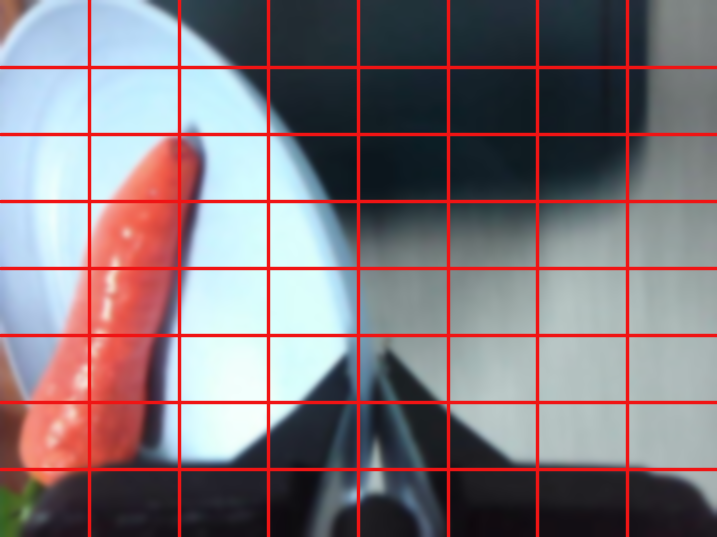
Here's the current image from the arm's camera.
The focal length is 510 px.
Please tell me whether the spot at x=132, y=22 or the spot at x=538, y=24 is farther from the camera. the spot at x=538, y=24
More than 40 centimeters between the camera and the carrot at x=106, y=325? nope
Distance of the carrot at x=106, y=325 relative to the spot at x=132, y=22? 10.3 centimeters
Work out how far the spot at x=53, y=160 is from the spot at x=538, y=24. 19.5 centimeters
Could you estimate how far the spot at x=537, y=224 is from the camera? 20.5 centimeters
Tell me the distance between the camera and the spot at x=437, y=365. 23.1 centimeters
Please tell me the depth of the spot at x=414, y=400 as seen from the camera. 10.1 centimeters
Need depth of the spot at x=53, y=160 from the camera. 20.2 centimeters
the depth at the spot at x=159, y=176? 17.2 centimeters
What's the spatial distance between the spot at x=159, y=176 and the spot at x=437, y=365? 14.1 centimeters
